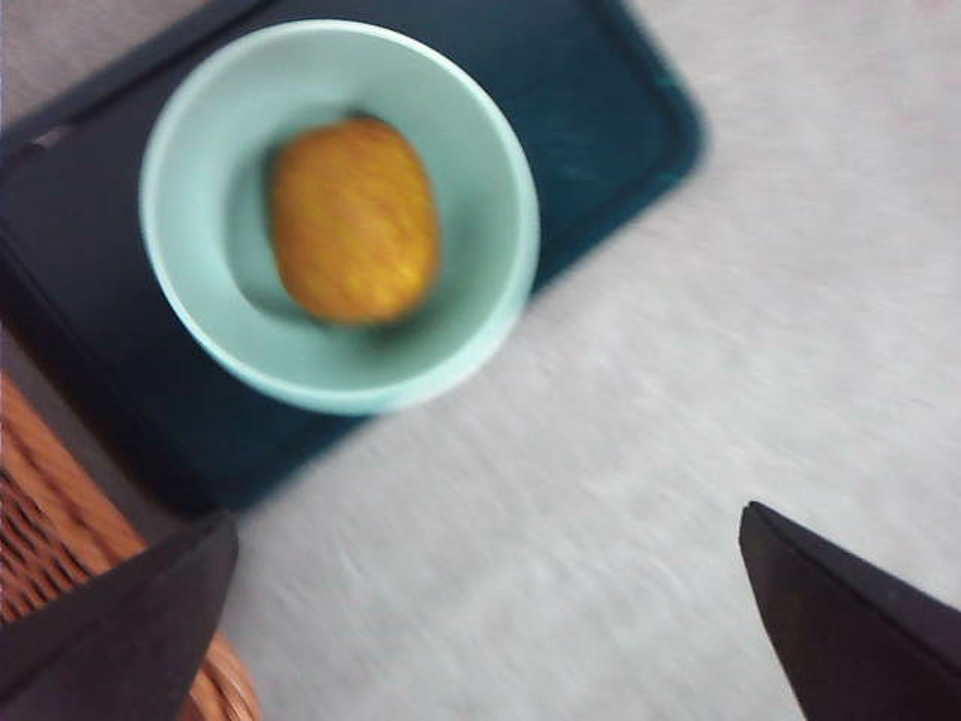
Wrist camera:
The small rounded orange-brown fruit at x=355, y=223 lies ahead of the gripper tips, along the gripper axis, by 12.8 centimeters.
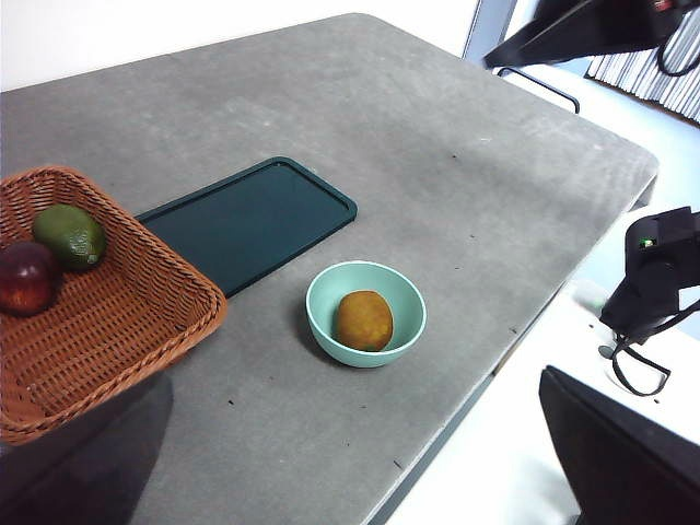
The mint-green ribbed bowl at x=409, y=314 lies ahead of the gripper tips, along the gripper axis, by 36.1 centimeters.
